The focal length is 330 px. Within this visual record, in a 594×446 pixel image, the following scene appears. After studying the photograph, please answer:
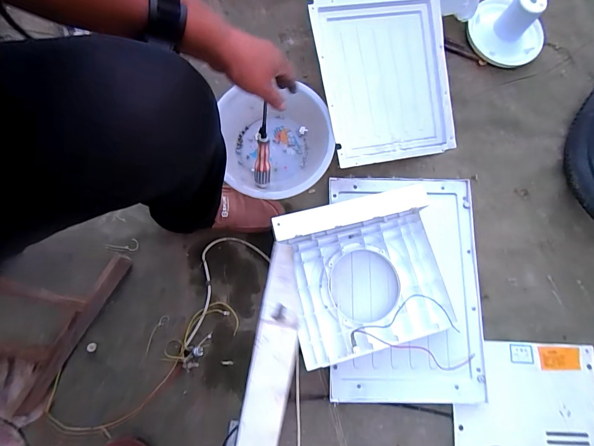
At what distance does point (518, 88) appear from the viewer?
743 millimetres

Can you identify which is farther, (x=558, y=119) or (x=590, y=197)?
(x=558, y=119)

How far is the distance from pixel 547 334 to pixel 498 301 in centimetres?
11.3

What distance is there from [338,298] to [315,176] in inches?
9.59

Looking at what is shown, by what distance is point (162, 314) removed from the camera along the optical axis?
0.680 m

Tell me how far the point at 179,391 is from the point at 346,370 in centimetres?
32.4

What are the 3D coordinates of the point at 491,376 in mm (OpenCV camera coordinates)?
(380, 298, 650)

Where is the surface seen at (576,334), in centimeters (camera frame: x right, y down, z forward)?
(56.7, 22.4, 66.8)

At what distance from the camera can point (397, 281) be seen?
64.2 cm

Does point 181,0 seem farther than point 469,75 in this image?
No

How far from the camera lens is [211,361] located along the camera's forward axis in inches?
25.74

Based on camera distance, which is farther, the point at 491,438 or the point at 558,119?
the point at 558,119

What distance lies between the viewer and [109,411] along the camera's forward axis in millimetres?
641

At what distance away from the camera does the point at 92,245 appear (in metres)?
0.688

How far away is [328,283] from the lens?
2.129ft

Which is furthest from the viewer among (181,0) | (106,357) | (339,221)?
(106,357)

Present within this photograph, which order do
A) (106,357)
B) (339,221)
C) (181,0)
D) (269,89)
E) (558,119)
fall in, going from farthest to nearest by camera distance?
(558,119)
(106,357)
(339,221)
(269,89)
(181,0)

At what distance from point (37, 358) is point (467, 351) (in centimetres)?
80.4

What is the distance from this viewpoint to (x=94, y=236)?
697 millimetres

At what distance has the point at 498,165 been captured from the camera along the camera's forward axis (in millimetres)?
720

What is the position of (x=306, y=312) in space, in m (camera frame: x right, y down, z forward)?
(0.019, 0.167, 0.627)

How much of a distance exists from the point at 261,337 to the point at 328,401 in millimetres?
534

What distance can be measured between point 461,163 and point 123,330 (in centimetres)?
78.6
